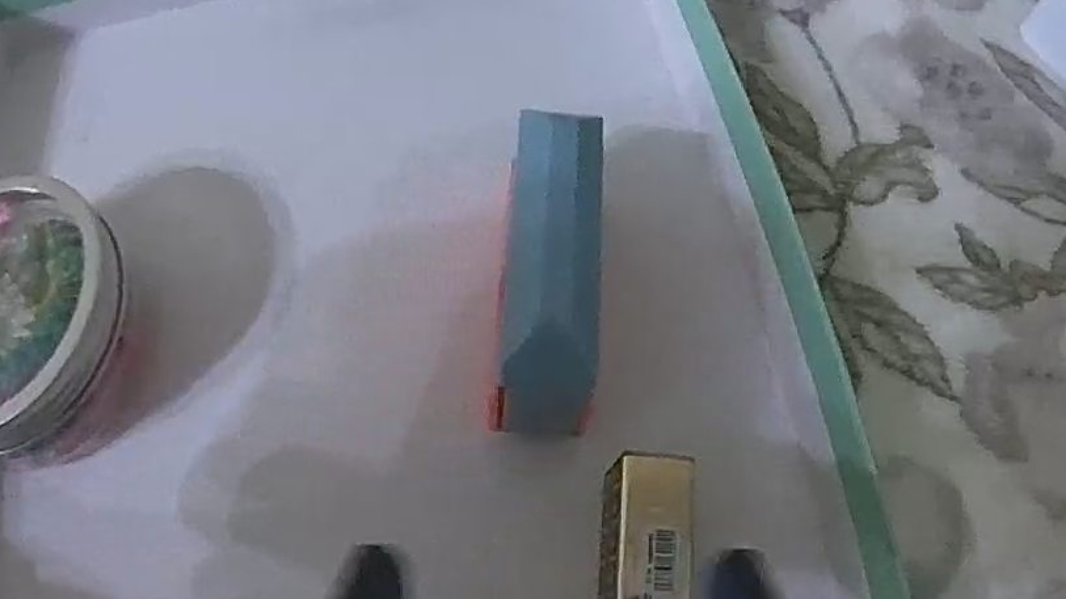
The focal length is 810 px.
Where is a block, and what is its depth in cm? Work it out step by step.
Position in the image: (559, 173)
Edges: (504, 270), (599, 278)
Size in the image = √((599 - 504)² + (278 - 270)²) = 95 px
True size ≈ 1.9 cm
Distance from the camera = focal length × true size / size in the image = 810 × 1.9 / 95 = 16.2 cm
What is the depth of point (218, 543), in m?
0.170
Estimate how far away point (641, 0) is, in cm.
24.2
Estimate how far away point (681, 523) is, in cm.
15.7
